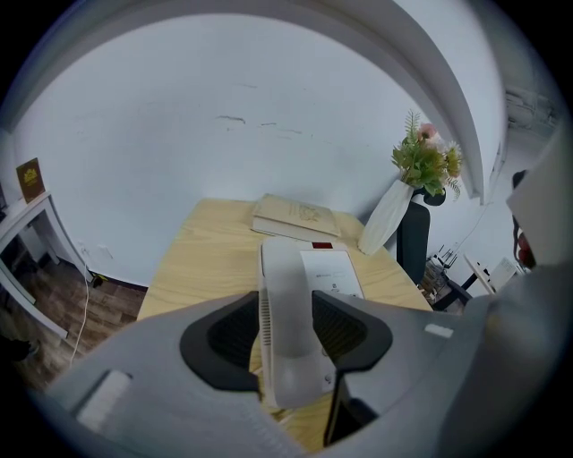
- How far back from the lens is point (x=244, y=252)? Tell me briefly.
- The depth of point (x=244, y=252) is 27.5 centimeters.
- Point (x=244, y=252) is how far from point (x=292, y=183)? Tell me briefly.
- The distance from point (x=292, y=183) to point (x=244, y=252) is 29.2 centimeters.
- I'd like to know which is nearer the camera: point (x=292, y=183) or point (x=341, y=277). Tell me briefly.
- The nearer to the camera, of point (x=292, y=183) and point (x=341, y=277), is point (x=341, y=277).
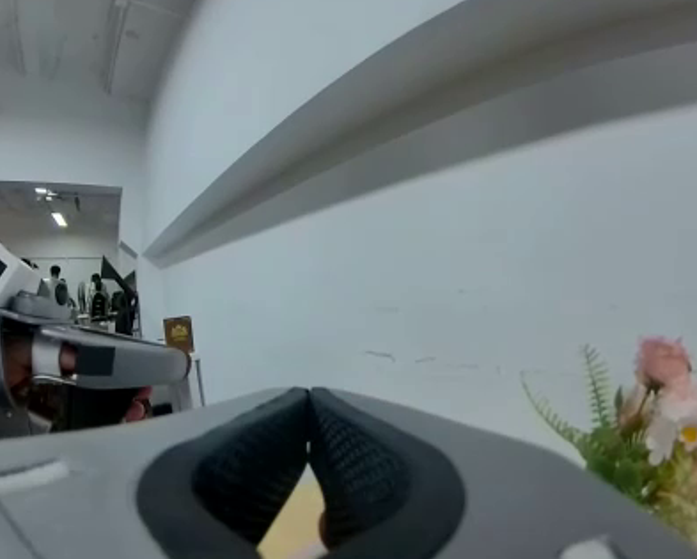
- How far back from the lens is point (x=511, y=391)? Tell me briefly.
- The depth of point (x=511, y=391) is 41.0 centimeters.
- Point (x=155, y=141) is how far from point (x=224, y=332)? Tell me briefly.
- The distance from point (x=224, y=332) to point (x=155, y=141) is 170.6 centimeters.
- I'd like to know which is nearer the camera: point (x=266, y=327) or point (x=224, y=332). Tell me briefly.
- The nearer to the camera, of point (x=266, y=327) and point (x=224, y=332), is point (x=266, y=327).
